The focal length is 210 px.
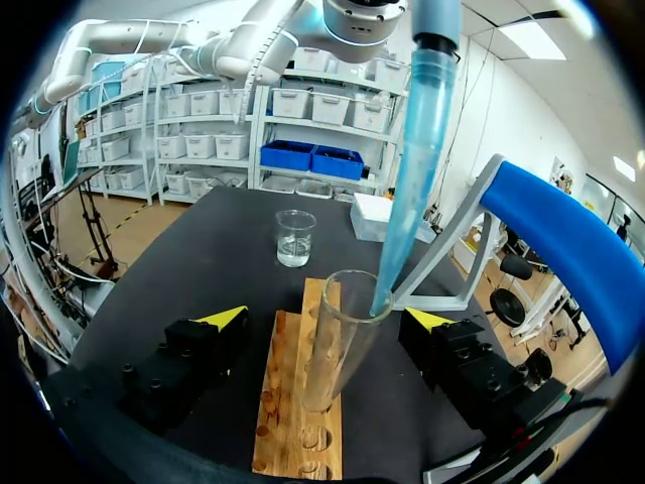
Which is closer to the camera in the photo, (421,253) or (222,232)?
(222,232)

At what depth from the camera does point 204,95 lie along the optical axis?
1349 mm

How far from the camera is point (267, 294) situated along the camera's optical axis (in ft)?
1.003

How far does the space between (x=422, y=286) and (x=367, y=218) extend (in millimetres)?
186

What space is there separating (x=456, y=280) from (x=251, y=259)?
1.417ft

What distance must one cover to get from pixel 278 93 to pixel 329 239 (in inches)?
56.17

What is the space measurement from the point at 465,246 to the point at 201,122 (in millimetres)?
3105

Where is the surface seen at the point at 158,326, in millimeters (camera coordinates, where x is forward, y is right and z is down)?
(205, -232, 125)

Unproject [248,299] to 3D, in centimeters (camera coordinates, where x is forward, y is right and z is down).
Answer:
(29.0, -11.6, 9.5)

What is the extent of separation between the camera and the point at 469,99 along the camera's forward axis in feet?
5.568

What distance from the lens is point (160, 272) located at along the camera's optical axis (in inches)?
11.14

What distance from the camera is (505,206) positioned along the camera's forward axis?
0.562 ft

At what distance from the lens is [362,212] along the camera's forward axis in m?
0.462

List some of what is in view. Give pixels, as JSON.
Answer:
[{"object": "test tube", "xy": [333, 354]}]

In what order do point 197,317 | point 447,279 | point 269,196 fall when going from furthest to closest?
point 269,196
point 447,279
point 197,317

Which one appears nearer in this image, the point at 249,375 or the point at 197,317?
the point at 249,375

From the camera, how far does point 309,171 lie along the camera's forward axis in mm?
1669

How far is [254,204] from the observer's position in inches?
21.73
